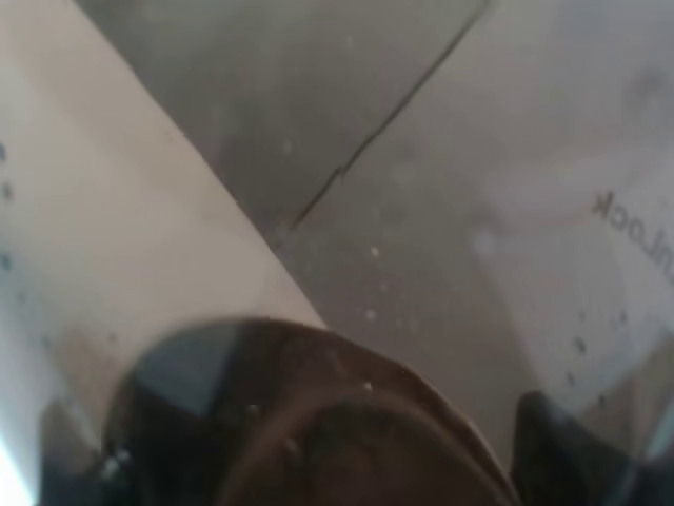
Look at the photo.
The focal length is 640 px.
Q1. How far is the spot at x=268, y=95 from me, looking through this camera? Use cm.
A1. Around 44.8 cm.

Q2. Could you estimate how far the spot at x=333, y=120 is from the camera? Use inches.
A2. It's about 17.5 in away.

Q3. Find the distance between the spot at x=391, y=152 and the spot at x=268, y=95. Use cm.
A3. I'd say 9.5 cm.

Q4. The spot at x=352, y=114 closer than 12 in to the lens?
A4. no

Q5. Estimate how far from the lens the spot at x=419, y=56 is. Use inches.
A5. Maybe 16.6 in.

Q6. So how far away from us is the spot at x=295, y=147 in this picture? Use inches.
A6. The spot at x=295, y=147 sits about 18.0 in away.

